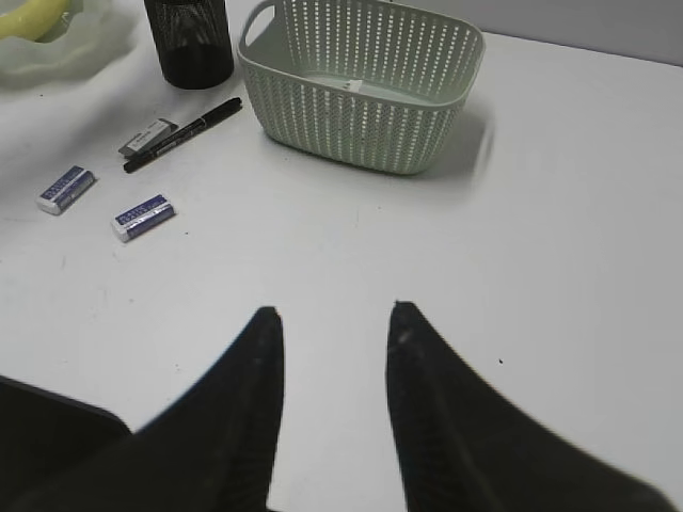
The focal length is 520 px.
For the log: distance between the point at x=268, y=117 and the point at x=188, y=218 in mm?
117
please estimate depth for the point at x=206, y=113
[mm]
524
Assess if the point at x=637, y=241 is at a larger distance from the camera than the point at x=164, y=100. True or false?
False
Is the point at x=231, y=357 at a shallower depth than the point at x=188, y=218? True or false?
True
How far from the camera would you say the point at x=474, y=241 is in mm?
440
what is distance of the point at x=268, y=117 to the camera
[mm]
478
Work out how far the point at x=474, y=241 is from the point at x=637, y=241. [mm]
139
